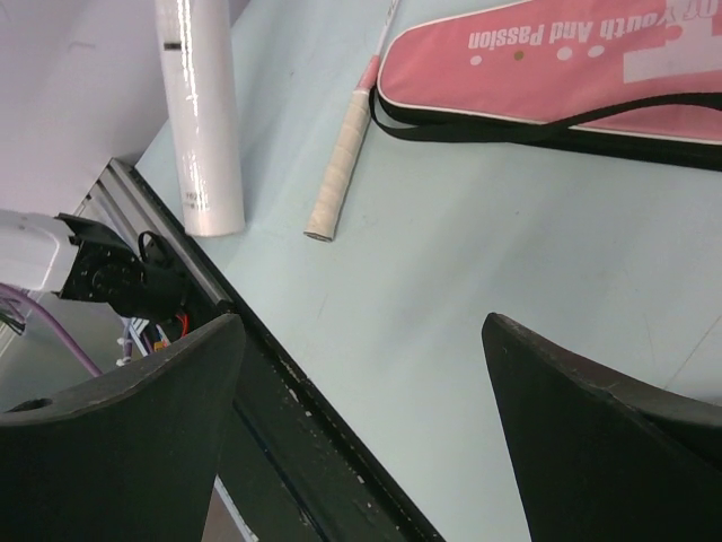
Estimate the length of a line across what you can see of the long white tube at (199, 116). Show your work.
Actual size ≈ 6.5 cm
Edges: (169, 119), (237, 114)
Size in the image = √((237 − 169)² + (119 − 114)²) = 68 px
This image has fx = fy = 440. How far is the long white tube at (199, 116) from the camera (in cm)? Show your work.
Depth = focal length × actual size ÷ size in the image = 440 × 6.5 ÷ 68 = 42.1 cm
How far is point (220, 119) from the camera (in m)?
0.43
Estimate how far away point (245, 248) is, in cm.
50.9
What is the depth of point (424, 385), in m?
0.37
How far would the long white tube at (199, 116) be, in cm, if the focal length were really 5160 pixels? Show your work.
Depth = focal length × actual size ÷ size in the image = 5160 × 6.5 ÷ 68 = 493.2 cm
